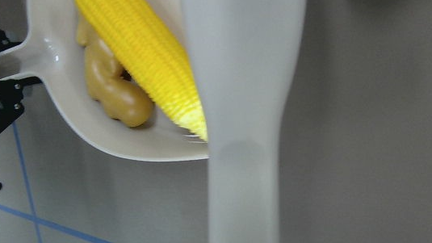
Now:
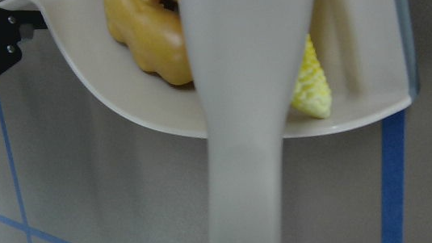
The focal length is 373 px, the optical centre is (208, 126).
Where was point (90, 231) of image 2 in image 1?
[84, 219]
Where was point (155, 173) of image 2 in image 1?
[126, 177]
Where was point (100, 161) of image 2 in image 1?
[89, 169]
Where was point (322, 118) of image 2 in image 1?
[208, 147]
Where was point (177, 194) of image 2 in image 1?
[140, 191]
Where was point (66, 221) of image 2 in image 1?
[66, 213]
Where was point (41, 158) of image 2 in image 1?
[47, 166]
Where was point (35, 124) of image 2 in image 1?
[42, 141]
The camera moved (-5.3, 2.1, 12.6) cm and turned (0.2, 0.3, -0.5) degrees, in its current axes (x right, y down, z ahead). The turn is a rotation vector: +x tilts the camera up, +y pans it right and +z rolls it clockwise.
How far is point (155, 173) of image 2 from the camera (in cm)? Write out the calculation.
In image 1: (126, 177)
Lens distortion: small
Without the rotation = (126, 177) rotated by (-0.2, -0.3, 0.5) degrees = (123, 178)
Parallax in x = 123 - 155 = -32 px
Pixels from centre = 123 - 208 = -85 px
Depth = (focal length × move right - pixels from centre × move ahead) / parallax = (373 × (-5.3) - (-85) × 12.6) / (-32) = (-1976.9 - (-1071)) / (-32) = -905.9 / (-32) = 28.3 cm
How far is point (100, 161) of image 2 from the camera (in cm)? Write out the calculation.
In image 1: (89, 169)
Lens distortion: small
Without the rotation = (89, 169) rotated by (-0.2, -0.3, 0.5) degrees = (86, 169)
Parallax in x = 86 - 100 = -14 px
Pixels from centre = 86 - 208 = -122 px
Depth = (focal length × move right - pixels from centre × move ahead) / parallax = (373 × (-5.3) - (-122) × 12.6) / (-14) = (-1976.9 - (-1537.2)) / (-14) = -439.7 / (-14) = 31.4 cm
